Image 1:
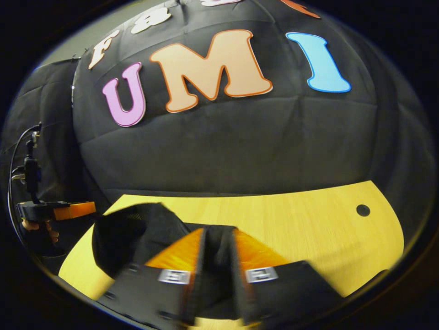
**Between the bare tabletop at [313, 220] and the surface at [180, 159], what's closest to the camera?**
the bare tabletop at [313, 220]

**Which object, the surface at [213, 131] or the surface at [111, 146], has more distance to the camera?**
the surface at [111, 146]

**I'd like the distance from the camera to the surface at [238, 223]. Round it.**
39 centimetres

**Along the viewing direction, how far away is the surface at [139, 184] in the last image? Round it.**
70 centimetres

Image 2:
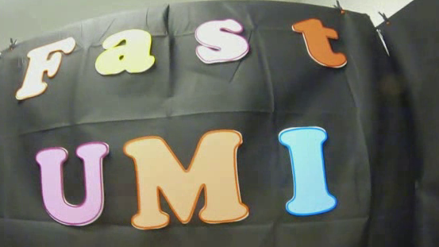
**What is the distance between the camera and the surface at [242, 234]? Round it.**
69 centimetres

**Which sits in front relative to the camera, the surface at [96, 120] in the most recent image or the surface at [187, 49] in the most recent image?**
the surface at [96, 120] in the most recent image

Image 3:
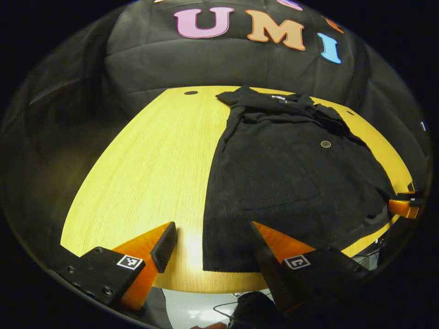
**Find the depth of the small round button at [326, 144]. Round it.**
25 centimetres

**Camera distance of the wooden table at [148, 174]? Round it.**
20 centimetres

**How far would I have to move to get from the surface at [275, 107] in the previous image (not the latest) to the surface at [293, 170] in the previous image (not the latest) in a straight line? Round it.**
24 centimetres

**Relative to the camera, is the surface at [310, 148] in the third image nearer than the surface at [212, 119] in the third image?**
yes

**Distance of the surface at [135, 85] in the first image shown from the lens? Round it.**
45 centimetres

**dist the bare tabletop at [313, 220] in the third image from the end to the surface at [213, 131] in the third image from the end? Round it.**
44 centimetres

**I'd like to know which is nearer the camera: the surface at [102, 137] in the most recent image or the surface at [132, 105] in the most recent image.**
the surface at [102, 137] in the most recent image

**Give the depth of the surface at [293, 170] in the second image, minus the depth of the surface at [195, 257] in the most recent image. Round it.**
68 centimetres

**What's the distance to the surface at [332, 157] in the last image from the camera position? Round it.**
22 centimetres

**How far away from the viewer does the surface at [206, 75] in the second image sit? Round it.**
90 centimetres

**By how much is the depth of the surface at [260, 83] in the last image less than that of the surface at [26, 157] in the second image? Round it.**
11 centimetres

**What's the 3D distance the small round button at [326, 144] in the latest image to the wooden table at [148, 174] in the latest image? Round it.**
35 centimetres

